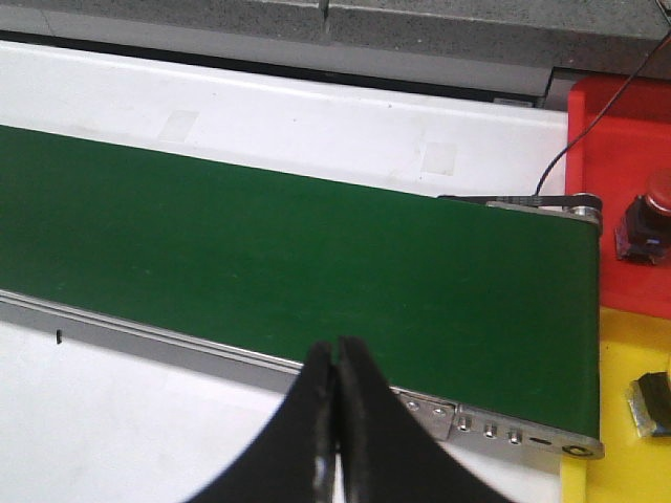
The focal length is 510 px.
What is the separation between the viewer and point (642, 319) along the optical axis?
35.8cm

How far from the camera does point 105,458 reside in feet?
1.188

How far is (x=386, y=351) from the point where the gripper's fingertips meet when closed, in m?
0.206

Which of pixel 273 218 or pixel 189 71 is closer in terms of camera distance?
pixel 273 218

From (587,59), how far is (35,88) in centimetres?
58.9

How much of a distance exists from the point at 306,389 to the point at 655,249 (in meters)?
0.387

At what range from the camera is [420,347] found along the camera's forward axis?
316 millimetres

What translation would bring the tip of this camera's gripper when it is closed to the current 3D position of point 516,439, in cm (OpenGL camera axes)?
(10.1, -8.1, -17.8)

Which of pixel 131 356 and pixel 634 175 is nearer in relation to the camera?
pixel 131 356

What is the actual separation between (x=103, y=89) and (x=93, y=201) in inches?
9.77

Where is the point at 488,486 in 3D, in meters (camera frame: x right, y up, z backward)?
(0.019, -0.030, -0.064)

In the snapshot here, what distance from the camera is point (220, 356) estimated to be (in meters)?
0.335

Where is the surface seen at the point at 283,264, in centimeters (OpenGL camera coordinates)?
(-3.4, -1.8, -35.8)

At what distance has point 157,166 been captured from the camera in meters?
0.421

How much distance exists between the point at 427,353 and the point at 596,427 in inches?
3.81

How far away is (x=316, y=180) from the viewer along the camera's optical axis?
0.398m

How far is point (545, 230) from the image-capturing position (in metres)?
0.356

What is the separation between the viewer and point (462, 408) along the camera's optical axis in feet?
0.960

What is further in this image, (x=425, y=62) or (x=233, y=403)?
(x=425, y=62)

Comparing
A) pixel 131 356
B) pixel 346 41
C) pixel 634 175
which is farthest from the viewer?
pixel 346 41

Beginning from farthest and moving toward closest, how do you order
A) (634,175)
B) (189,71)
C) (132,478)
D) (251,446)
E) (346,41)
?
1. (189,71)
2. (346,41)
3. (634,175)
4. (132,478)
5. (251,446)

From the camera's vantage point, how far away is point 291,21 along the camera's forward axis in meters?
0.514

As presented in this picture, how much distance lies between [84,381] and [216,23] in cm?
37.3

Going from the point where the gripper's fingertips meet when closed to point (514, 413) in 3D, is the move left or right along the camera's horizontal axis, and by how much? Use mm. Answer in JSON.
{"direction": "right", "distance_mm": 98}

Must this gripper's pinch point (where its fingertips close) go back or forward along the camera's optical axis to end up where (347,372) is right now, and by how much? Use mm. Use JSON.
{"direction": "back", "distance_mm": 20}

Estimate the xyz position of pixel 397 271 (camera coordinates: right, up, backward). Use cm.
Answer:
(4.4, -2.2, -34.8)

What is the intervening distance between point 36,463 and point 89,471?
41mm
